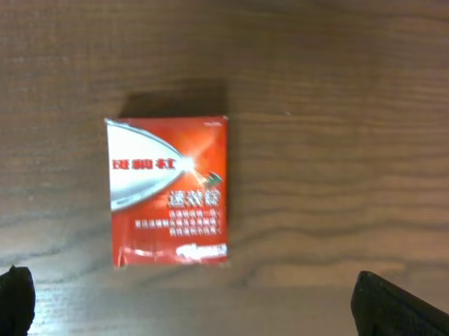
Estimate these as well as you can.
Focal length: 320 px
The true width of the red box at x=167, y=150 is 0.065 m.
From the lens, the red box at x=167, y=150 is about 0.183 m away.
